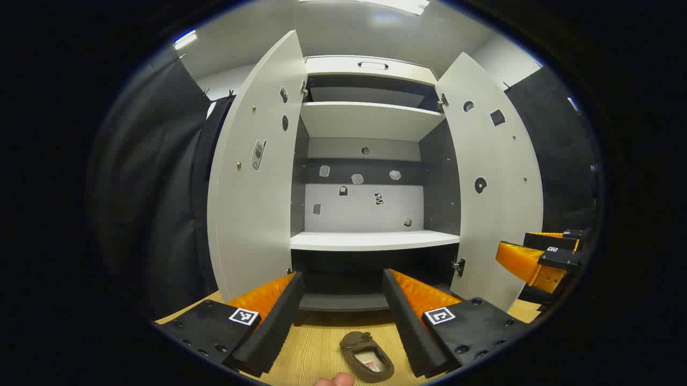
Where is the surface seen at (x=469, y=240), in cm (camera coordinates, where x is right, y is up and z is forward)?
(32.4, -12.6, 33.4)

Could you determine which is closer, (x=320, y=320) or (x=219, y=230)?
(x=219, y=230)

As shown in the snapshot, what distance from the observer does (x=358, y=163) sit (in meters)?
0.689

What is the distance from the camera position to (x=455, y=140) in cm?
40.6

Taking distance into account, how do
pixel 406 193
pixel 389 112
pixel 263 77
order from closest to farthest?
pixel 263 77 < pixel 389 112 < pixel 406 193

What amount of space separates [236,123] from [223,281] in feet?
0.667

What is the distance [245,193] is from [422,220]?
693 millimetres

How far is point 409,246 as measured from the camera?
14.74 inches

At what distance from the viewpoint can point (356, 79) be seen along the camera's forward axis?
487mm

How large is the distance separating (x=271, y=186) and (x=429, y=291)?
0.288 m

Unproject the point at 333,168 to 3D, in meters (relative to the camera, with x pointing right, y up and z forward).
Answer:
(-0.035, 0.129, 0.685)

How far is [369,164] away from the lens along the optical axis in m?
0.691

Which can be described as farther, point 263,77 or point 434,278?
point 434,278

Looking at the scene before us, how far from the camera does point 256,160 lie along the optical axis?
0.747 ft

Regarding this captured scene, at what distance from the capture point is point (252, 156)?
21.2 centimetres

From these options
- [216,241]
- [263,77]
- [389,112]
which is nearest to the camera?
[216,241]

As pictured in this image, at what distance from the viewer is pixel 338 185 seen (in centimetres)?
68.2

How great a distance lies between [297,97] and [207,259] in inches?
38.61

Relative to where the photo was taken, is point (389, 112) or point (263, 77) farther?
point (389, 112)

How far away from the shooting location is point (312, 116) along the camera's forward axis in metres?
0.535

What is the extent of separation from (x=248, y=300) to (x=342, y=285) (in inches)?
18.83

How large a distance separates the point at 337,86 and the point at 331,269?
807mm

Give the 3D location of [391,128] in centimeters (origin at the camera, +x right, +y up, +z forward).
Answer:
(19.4, 30.3, 60.4)
